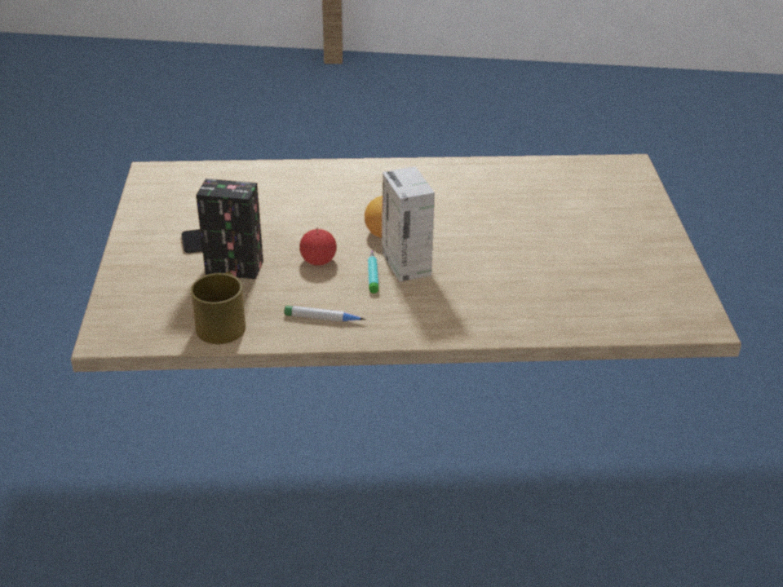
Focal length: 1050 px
what is distance of the box at <230, 227> to the camera
[meters] Answer in JSON.
Answer:
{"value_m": 1.77}
What distance separates the mug at <220, 315> from the camera? [meters] Answer in JSON.
Answer:
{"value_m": 1.65}
From where the camera stands, is the spot at <273, 169> or the spot at <439, 339> closer? Answer in JSON.
Answer:
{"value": "spot at <439, 339>"}
The spot at <229, 275> — depth? [meters] Answer in JSON.
Answer:
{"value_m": 1.70}
